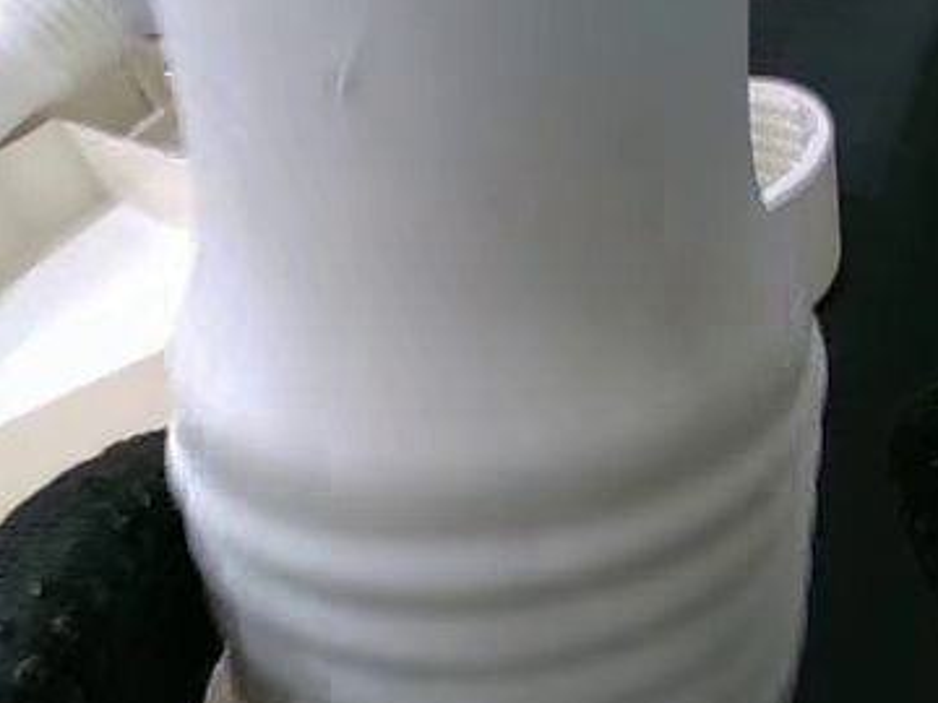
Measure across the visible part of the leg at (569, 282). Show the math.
Actual span ≈ 4.2 cm
Endpoints: (179, 320), (786, 262)
Span in the image = √((786 - 179)² + (320 - 262)²) = 610 px
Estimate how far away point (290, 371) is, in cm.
6.8
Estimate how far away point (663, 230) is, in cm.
6.2
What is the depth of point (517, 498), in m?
0.07
